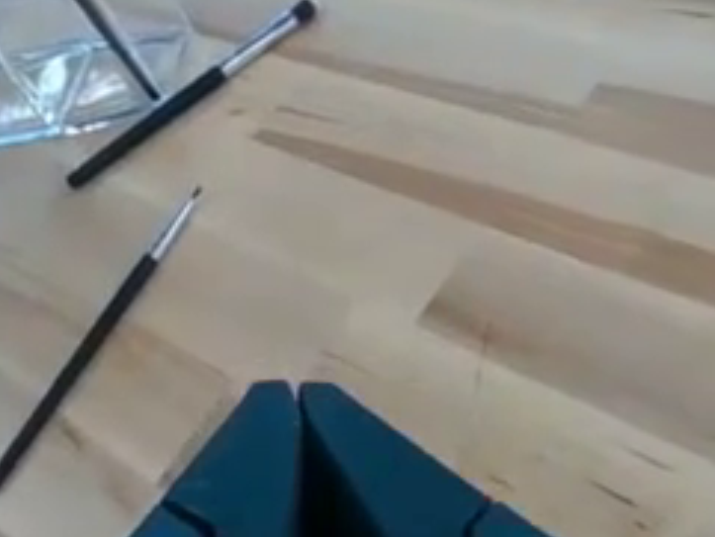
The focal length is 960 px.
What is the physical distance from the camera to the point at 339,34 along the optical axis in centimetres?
41.5

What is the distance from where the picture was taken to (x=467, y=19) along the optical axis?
39.6cm

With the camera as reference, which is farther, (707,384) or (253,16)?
(253,16)

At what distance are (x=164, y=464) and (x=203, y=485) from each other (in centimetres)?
25.0

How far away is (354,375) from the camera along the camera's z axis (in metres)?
0.32

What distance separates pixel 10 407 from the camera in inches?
13.79

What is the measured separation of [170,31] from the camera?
1.485 ft

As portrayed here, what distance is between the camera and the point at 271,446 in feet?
0.28

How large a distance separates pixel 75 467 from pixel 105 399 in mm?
27

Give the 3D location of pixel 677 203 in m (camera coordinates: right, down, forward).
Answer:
(0.099, -0.021, 0.319)

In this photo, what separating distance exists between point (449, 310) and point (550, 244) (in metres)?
0.04

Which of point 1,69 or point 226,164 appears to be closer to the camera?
point 226,164

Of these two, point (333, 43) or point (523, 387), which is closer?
point (523, 387)

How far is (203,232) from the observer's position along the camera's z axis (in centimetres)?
37.2

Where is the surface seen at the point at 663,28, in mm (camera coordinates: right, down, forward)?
(108, -86, 362)

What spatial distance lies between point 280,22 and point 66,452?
8.27 inches

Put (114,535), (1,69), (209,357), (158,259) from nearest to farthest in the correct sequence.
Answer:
(114,535)
(209,357)
(158,259)
(1,69)

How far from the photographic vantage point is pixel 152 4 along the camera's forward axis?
0.47 metres

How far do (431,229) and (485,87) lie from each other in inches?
2.63

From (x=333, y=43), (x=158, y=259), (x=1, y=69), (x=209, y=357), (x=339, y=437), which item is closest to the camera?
(x=339, y=437)

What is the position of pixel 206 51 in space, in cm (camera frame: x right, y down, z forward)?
(-7.0, -10.0, 43.7)

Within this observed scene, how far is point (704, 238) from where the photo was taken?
309 millimetres

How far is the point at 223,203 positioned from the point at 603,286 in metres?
0.15
